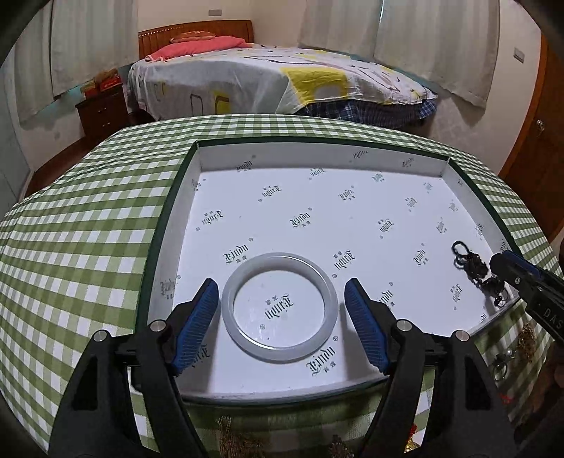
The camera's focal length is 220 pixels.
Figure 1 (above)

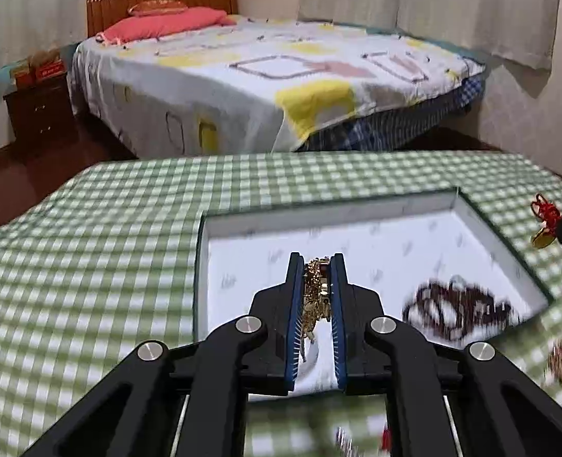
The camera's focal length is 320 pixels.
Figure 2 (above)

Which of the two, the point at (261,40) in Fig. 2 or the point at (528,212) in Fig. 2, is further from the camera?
The point at (261,40) in Fig. 2.
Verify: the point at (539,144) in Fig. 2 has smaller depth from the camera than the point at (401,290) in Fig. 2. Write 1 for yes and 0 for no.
0
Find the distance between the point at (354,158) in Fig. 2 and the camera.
Approx. 0.553 m.
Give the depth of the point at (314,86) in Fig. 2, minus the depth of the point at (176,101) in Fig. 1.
-0.126 m.
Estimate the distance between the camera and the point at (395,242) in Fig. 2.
Approx. 0.357 m.
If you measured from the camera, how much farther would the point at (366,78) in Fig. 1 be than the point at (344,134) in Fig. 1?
Approx. 0.259 m.
